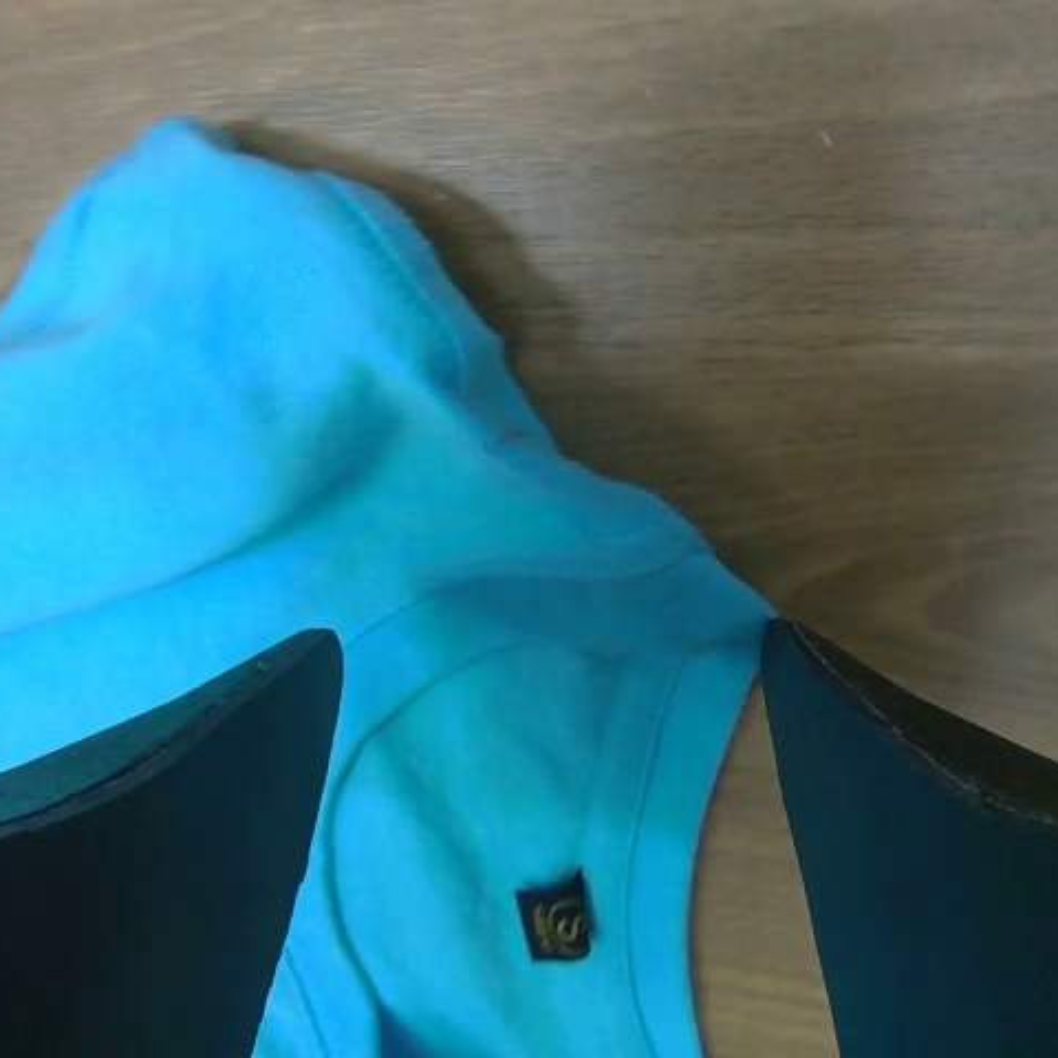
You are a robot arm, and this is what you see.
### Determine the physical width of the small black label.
1.5 centimetres

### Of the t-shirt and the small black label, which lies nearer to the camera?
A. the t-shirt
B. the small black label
A

